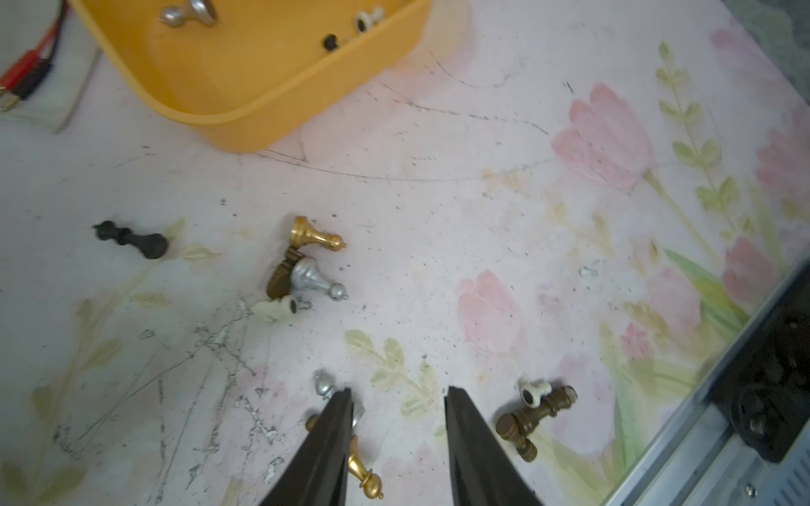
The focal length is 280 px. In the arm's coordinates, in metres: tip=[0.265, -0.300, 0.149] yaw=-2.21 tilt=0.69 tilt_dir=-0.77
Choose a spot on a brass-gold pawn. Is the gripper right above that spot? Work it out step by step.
Brass-gold pawn: at (305, 236)
Going straight down, the gripper lands at: (381, 353)
Gap right in the picture ~ -0.059 m
Gap up in the picture ~ 0.082 m
Picture right, in the arm's axes = (cos(yaw), sin(yaw)) = (cos(-2.21), sin(-2.21)) = (-0.597, -0.803)
Picture up, in the arm's axes = (-sin(yaw), cos(yaw)) = (0.803, -0.597)
Move = gap right * picture right + gap up * picture up = -0.059 * (-0.597, -0.803) + 0.082 * (0.803, -0.597) = (0.101, -0.002) m
New position = tip + move = (0.265, -0.300) + (0.101, -0.002) = (0.366, -0.302) m
Distance to move = sqrt(0.101**2 + (-0.002)**2) = 0.101 m
Lined up (within 0.02 m)? 0.101 >= 0.02, so no
